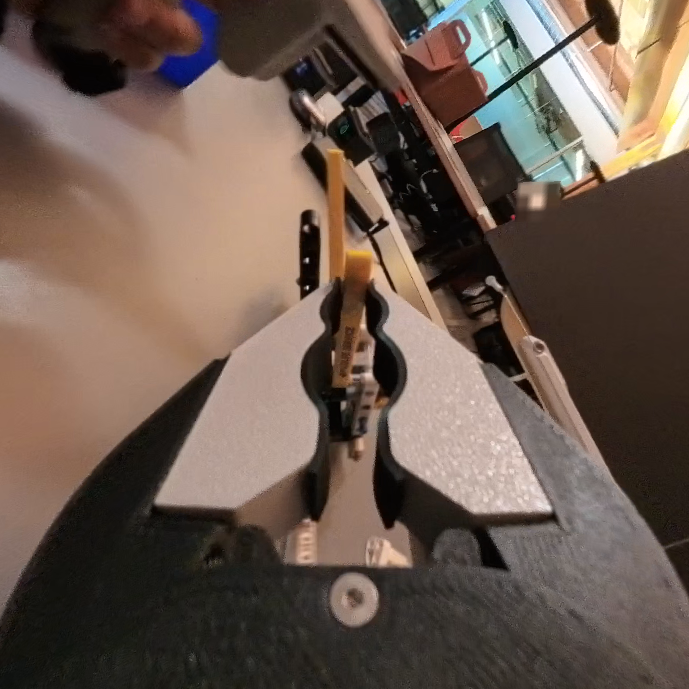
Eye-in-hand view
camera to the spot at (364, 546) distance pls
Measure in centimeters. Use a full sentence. The depth of the spot at (364, 546) is 28.7 cm.
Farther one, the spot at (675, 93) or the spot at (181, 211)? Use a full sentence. Given the spot at (675, 93) and the spot at (181, 211), the farther one from the lens is the spot at (675, 93).
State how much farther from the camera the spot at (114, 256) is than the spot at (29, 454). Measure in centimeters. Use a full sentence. The offset in depth of the spot at (114, 256) relative to the spot at (29, 454) is 6.2 cm.
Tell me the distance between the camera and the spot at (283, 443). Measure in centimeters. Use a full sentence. The spot at (283, 443) sits 7.6 cm from the camera.
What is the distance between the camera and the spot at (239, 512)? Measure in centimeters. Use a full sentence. Seen from the camera, the spot at (239, 512) lies at a depth of 6.6 cm.
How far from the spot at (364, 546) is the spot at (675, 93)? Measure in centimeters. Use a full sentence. Between the spot at (675, 93) and the spot at (364, 546), the distance is 589.8 cm.
